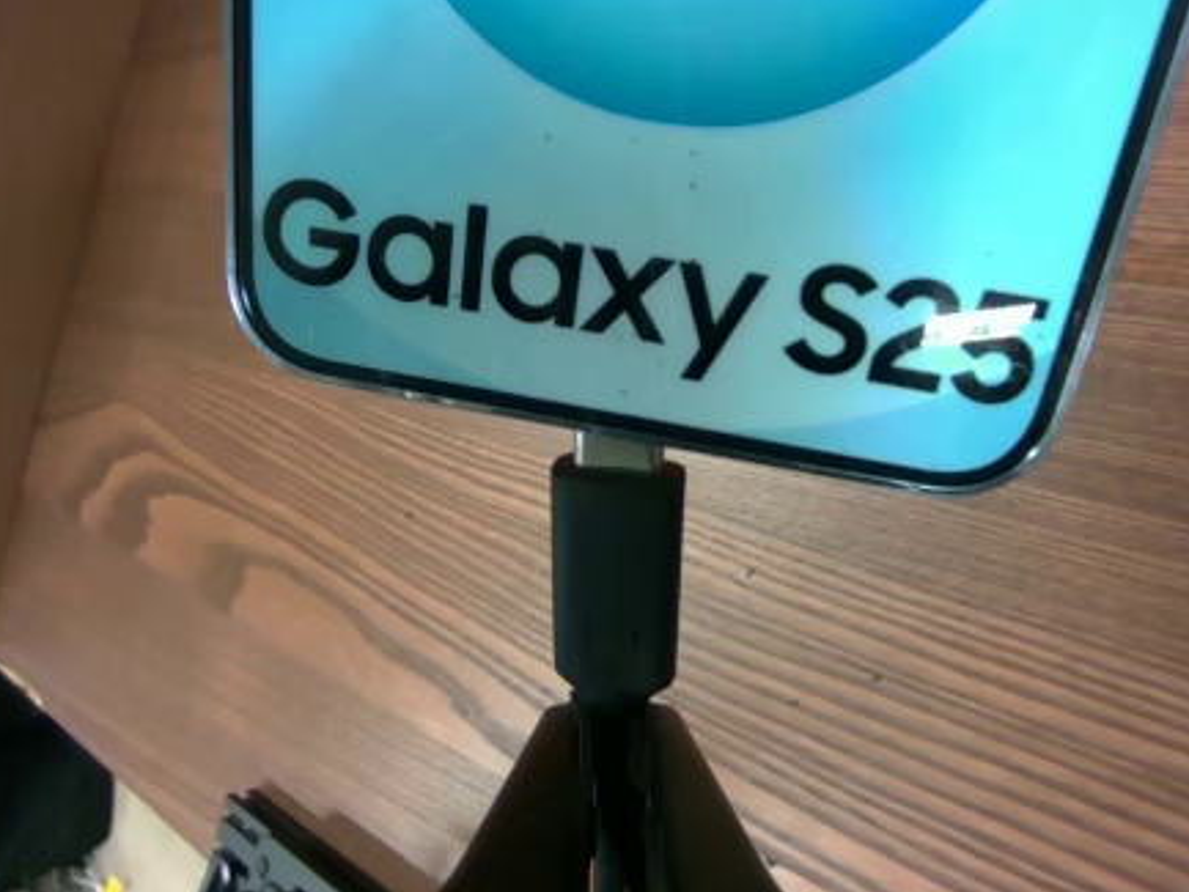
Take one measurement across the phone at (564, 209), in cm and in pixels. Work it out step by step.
Actual span ~ 6.9 cm
Edges: (232, 209), (1132, 209)
Span in the image = 1132 - 232 = 900 px
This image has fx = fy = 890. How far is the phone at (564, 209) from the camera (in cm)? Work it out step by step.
Distance from the camera = focal length * actual span / span in the image = 890 * 6.9 / 900 = 6.8 cm
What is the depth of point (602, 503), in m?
0.085
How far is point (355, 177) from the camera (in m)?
0.070
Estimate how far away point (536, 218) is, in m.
0.069
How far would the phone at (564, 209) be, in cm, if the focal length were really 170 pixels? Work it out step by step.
Distance from the camera = focal length * actual span / span in the image = 170 * 6.9 / 900 = 1.3 cm
